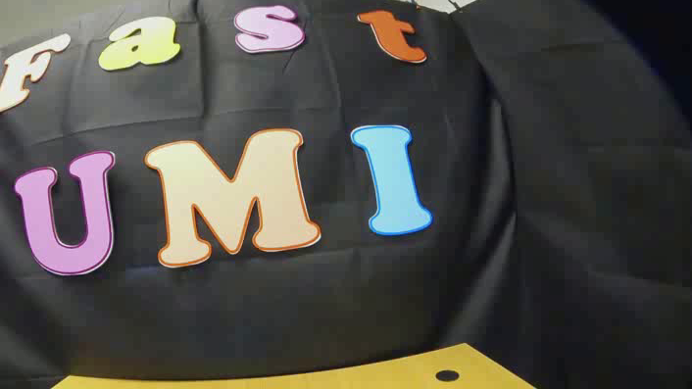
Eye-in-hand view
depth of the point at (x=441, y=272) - 618 mm
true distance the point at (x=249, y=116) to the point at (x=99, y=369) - 636 mm
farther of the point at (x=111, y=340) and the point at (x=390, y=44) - the point at (x=390, y=44)
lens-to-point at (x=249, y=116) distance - 489 mm
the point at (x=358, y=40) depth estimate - 559 mm
